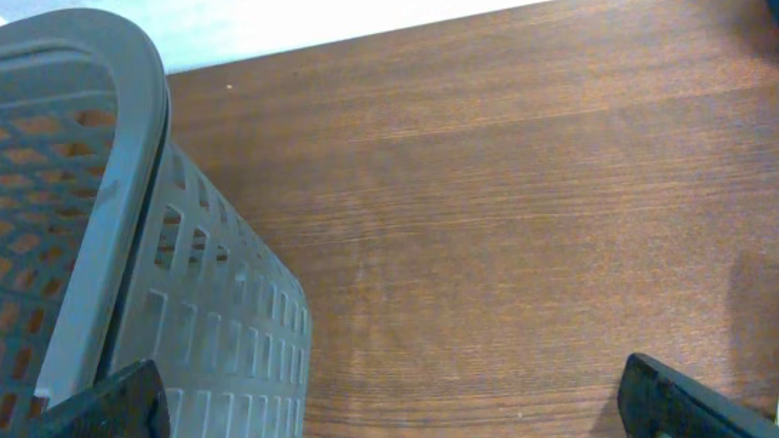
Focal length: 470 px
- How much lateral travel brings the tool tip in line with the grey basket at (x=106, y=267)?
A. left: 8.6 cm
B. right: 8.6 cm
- A.
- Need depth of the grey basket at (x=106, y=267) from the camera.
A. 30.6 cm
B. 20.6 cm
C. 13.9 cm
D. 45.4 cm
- C.
